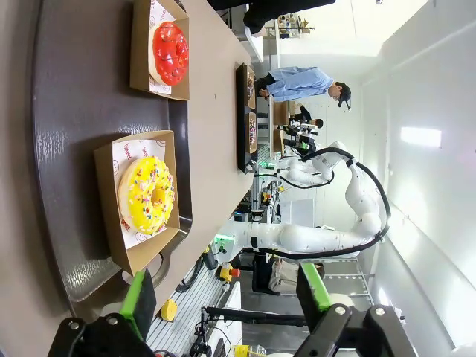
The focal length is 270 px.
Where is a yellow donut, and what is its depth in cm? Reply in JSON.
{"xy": [146, 195], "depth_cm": 28.8}
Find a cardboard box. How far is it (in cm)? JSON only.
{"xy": [132, 259], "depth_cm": 27.8}
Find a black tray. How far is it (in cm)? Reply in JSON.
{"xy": [86, 107], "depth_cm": 23.4}
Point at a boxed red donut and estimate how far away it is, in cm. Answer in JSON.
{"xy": [159, 46], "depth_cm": 30.3}
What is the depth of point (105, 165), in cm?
24.8
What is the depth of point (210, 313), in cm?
81.5
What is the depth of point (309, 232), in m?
1.069
